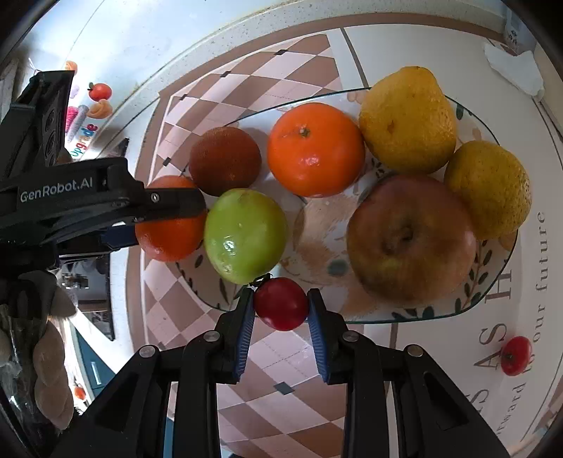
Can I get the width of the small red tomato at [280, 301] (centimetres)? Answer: ~3.0 centimetres
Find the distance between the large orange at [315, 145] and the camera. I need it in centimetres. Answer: ~10.6 centimetres
